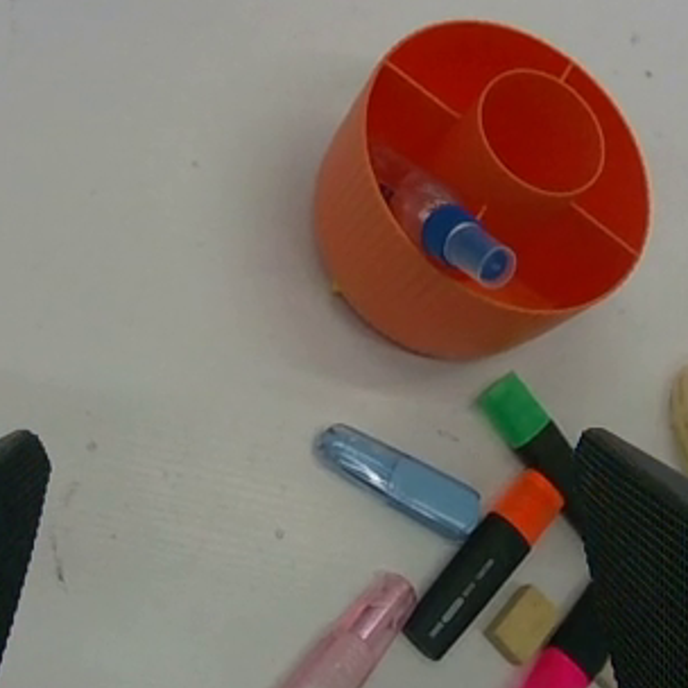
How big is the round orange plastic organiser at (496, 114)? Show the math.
Real size ≈ 16.4 cm
Edge pixels: (359, 314), (592, 80)
Apparent size = √((592 − 359)² + (314 − 80)²) = 330 px
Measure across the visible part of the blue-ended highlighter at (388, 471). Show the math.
Real size ≈ 8.7 cm
Edge pixels: (321, 431), (476, 524)
Apparent size = √((476 − 321)² + (524 − 431)²) = 181 px
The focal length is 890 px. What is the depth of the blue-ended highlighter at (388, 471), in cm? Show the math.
Distance from the camera = focal length × real size / apparent size = 890 × 8.7 / 181 = 42.8 cm
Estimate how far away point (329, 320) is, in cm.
44.7
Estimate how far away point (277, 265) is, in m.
0.446
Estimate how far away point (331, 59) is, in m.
0.501
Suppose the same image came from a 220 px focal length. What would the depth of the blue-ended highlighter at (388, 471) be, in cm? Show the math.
Distance from the camera = focal length × real size / apparent size = 220 × 8.7 / 181 = 10.6 cm
